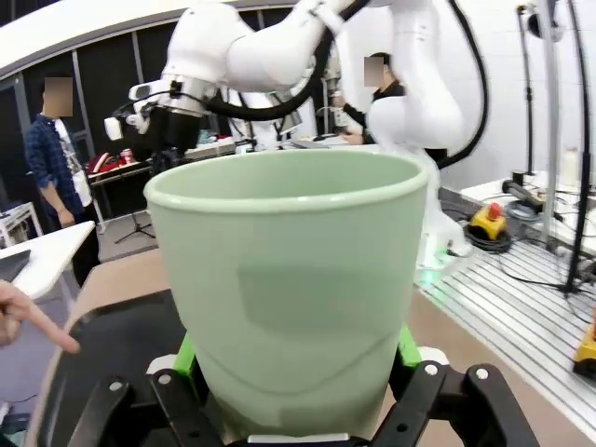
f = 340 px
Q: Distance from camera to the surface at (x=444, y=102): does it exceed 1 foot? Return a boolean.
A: true
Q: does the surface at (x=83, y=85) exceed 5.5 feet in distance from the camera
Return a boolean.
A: true
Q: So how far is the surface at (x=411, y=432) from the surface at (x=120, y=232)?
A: 15.0 feet
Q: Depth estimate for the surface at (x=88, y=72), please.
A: 11.8 feet
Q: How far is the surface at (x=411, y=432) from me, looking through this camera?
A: 0.2 feet
